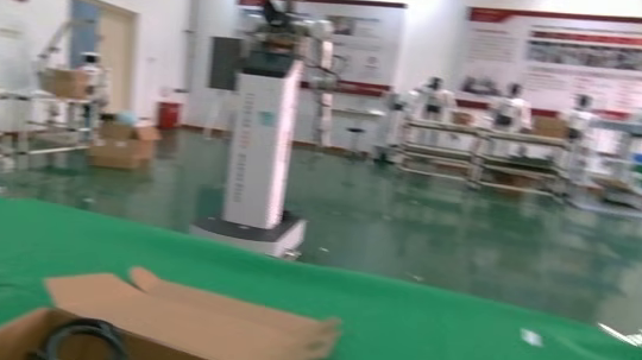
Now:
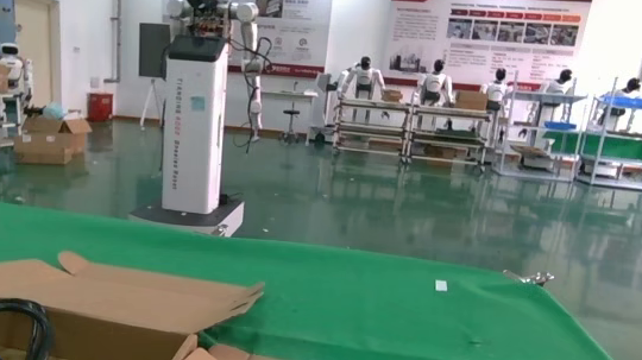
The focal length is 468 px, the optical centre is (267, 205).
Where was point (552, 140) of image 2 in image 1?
[640, 175]
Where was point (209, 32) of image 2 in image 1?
[282, 48]
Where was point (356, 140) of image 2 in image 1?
[421, 162]
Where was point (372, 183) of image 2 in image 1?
[436, 207]
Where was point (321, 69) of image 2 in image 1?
[388, 88]
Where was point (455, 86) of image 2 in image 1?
[533, 111]
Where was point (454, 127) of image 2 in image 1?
[529, 155]
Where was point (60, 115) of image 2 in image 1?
[131, 122]
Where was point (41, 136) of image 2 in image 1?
[112, 141]
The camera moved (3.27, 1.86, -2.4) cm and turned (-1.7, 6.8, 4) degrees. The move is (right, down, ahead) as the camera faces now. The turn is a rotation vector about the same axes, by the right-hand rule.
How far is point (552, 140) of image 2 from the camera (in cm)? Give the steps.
Match in image 1: (640, 175)
Lens distortion: small
Without the rotation = (640, 175) rotated by (1.7, -6.8, -4) degrees = (554, 142)
Shift in x = 554 − 552 = 2 px, too small to triangulate
Depth by eye ≈ 555.1 cm
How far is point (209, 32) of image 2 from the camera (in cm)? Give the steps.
Match in image 1: (282, 48)
Lens distortion: small
Without the rotation = (282, 48) rotated by (1.7, -6.8, -4) degrees = (215, 33)
Shift in x = 215 − 209 = 6 px, too small to triangulate
Depth by eye ≈ 252.0 cm
